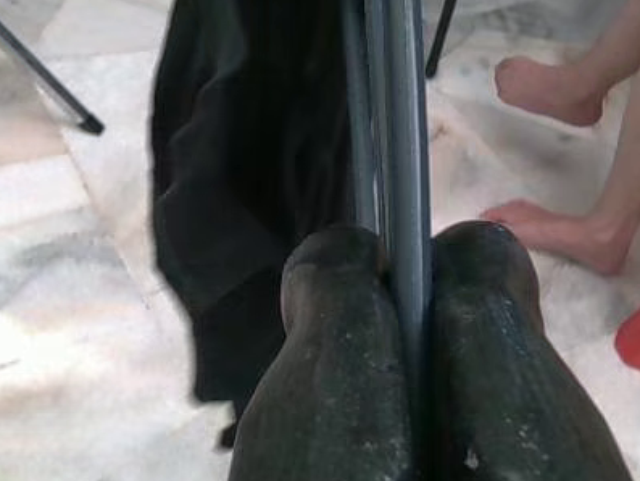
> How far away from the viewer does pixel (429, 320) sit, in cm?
7.5 centimetres
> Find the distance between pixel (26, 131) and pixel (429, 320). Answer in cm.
110.1 centimetres
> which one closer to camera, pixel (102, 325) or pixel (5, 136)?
pixel (102, 325)
